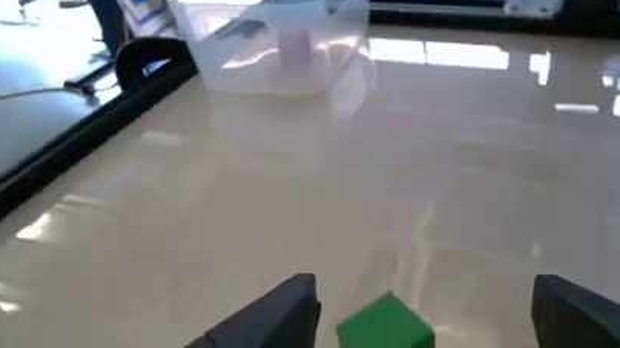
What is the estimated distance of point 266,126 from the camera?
418 millimetres

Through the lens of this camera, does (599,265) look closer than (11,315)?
Yes

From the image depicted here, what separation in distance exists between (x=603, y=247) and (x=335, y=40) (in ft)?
0.936

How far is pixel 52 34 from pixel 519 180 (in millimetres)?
3843

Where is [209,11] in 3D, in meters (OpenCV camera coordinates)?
(-0.083, -0.136, 0.441)

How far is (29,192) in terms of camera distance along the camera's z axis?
374 mm

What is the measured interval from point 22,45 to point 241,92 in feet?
11.658

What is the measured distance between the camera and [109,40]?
300.5 cm

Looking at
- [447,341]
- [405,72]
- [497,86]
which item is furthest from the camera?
[405,72]

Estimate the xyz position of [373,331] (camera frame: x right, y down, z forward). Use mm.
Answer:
(26, 65, 200)

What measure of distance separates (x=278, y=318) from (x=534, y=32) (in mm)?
511

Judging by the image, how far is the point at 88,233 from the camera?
1.098 ft

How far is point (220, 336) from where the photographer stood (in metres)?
0.076

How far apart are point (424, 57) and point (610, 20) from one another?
7.31 inches

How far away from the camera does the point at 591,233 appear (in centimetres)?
27.0

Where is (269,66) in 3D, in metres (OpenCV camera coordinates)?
(-0.034, -0.093, 0.450)

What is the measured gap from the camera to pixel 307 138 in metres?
0.394

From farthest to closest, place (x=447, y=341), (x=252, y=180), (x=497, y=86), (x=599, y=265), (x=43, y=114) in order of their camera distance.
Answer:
(x=43, y=114), (x=497, y=86), (x=252, y=180), (x=599, y=265), (x=447, y=341)

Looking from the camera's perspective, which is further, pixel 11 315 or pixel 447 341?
pixel 11 315

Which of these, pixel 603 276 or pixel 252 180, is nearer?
pixel 603 276

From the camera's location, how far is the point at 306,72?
44.3cm

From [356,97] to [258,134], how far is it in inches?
3.68

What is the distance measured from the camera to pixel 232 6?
42.7cm
